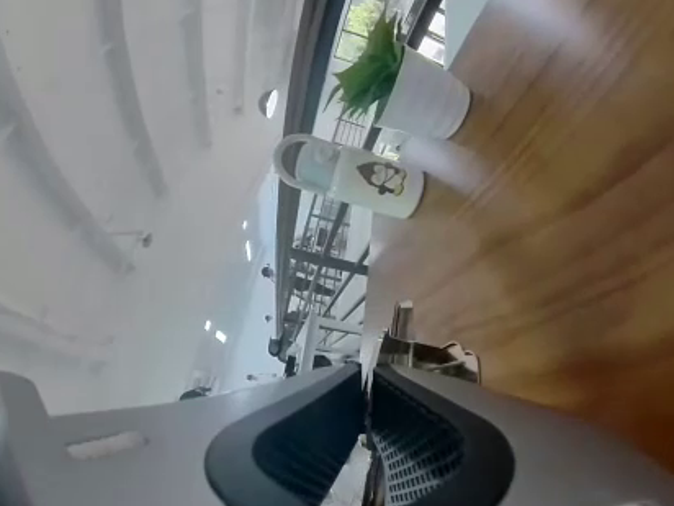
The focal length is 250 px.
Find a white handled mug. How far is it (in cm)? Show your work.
Pixel: (350, 174)
Endpoints: (339, 201), (355, 147)
Size in the image = √((355 - 339)² + (201 - 147)²) = 56 px
True size ≈ 7.7 cm
Depth = focal length · true size / size in the image = 250 · 7.7 / 56 = 34.4 cm
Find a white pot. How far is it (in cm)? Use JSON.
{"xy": [427, 99], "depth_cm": 25.3}
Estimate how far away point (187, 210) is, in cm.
358.7
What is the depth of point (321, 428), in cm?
7.3
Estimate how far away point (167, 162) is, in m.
3.275
